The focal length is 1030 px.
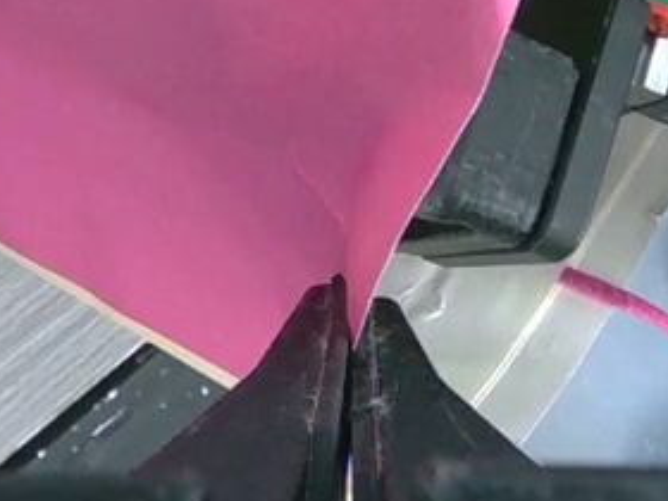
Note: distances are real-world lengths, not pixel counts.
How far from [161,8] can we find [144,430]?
11.93 inches

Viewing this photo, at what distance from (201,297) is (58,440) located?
9.50 inches

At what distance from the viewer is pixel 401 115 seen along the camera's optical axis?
116 millimetres

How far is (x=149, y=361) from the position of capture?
406mm

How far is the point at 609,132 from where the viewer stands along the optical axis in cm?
11.8

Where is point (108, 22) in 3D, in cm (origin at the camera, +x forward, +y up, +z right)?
(13.5, 3.0, -3.0)

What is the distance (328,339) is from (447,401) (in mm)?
23

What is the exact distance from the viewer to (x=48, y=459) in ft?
1.26

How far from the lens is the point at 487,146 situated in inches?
4.55

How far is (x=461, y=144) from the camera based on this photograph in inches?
4.50

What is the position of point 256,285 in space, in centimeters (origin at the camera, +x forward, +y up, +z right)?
(15.4, -0.5, -1.1)

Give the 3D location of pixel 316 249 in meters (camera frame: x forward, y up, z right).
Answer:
(0.140, 0.000, -0.002)

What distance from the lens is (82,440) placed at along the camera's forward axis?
1.285ft

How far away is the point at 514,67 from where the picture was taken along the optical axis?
11.7 centimetres

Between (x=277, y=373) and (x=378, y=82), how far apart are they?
0.03 meters

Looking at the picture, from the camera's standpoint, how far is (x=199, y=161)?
0.14 meters

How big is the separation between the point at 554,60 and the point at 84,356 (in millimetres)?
300
